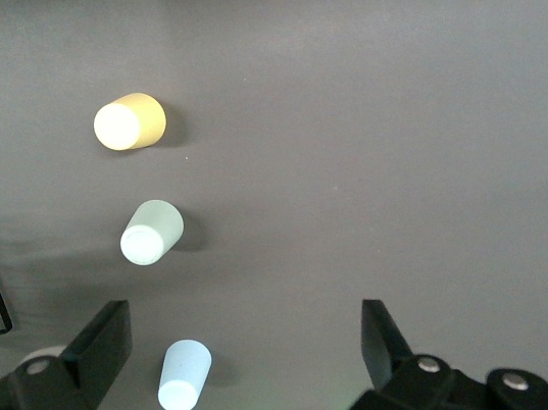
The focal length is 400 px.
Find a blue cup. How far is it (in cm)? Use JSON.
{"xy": [185, 375], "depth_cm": 56.9}
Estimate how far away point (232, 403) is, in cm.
67.1
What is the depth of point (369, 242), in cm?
60.7
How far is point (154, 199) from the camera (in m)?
0.587
